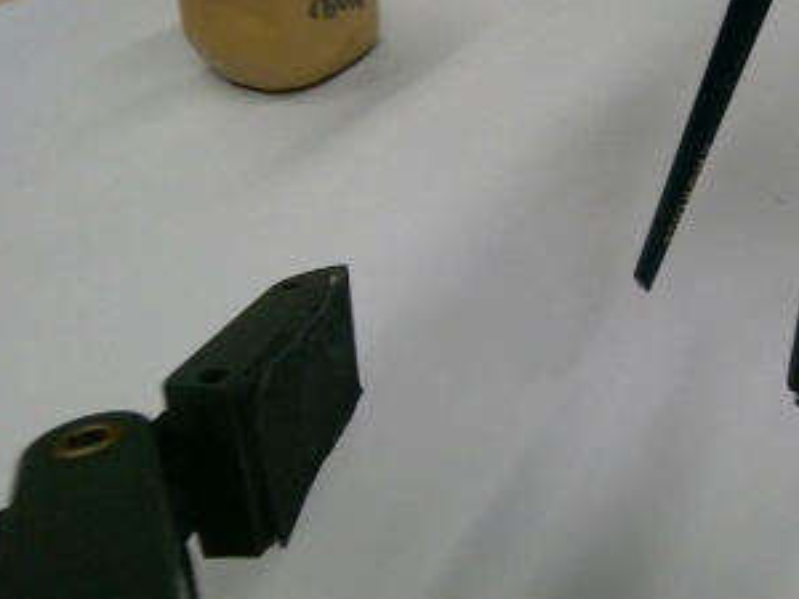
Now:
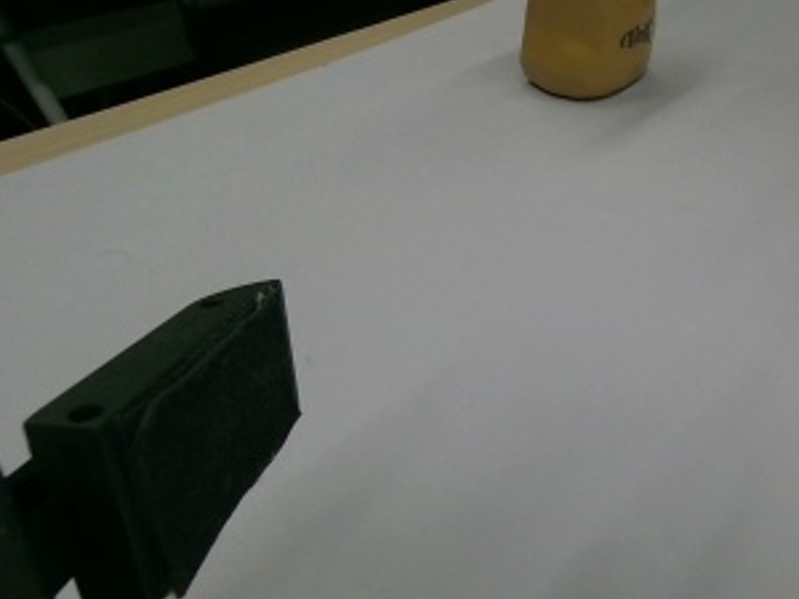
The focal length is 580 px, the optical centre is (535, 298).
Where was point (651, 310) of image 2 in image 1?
hidden
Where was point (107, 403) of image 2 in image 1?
on the gripper
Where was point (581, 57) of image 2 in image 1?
[259, 35]
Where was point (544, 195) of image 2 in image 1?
[183, 266]
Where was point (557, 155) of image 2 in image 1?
[223, 190]
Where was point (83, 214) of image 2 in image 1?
out of view
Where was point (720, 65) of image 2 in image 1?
[479, 26]
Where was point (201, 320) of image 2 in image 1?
on the gripper
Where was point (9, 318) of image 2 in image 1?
out of view
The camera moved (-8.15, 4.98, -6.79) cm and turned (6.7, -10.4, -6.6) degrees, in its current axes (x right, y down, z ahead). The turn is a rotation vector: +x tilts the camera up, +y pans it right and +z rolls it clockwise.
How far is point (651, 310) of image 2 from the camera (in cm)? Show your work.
In image 1: hidden, so can't triangulate
Depth: about 21.5 cm
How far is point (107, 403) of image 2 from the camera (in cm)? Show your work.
In image 1: it moves with the camera, so can't triangulate
Depth: about 6.1 cm
